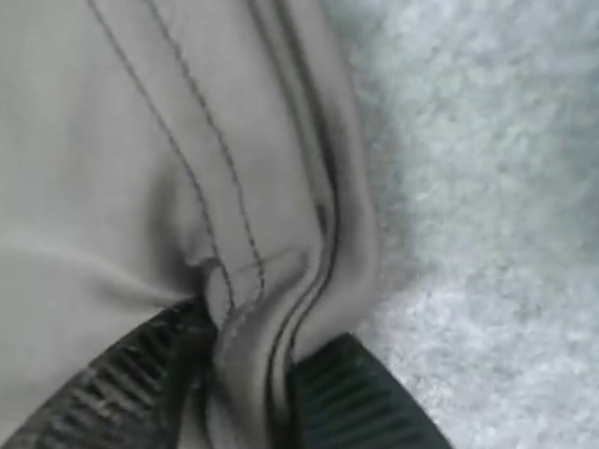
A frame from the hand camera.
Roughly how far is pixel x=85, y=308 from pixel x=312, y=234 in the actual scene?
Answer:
Around 51 mm.
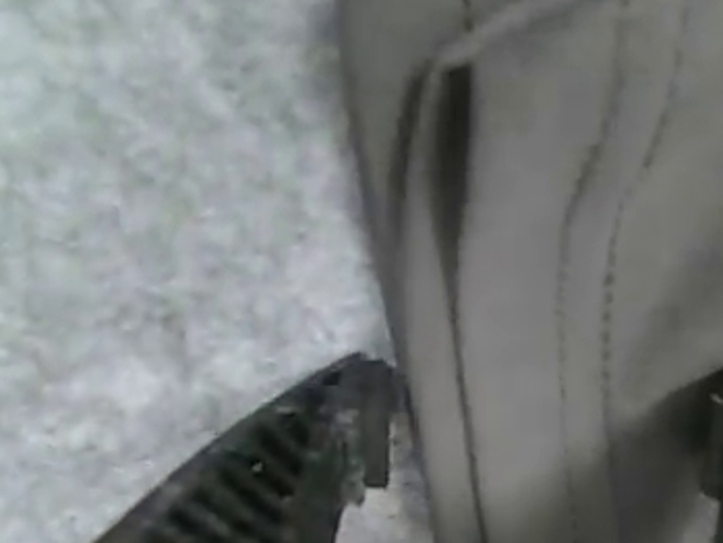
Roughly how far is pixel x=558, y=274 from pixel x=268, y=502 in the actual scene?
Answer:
Around 40 mm.
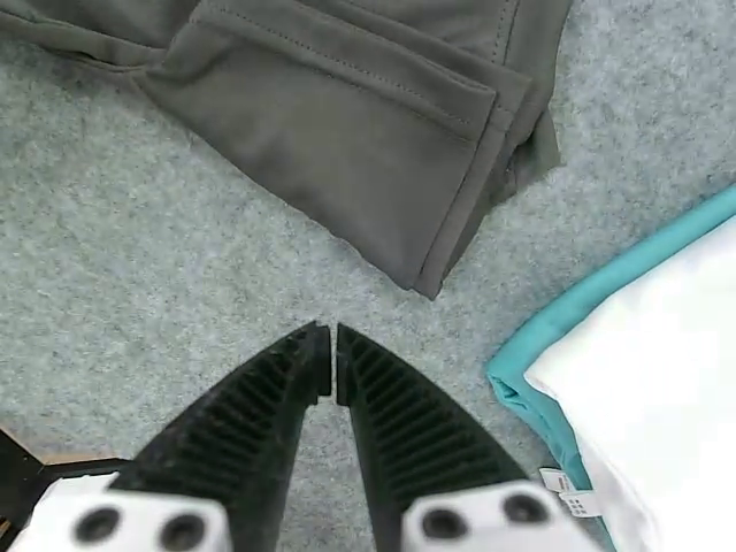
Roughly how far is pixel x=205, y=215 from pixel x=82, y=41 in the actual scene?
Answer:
Around 78 mm.
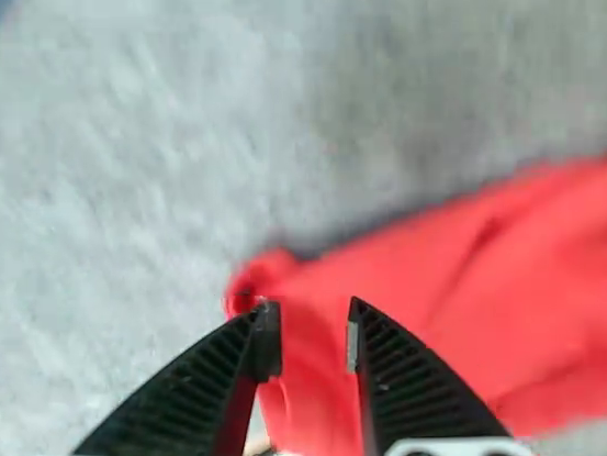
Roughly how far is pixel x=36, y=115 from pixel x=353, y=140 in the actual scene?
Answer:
Around 87 mm.
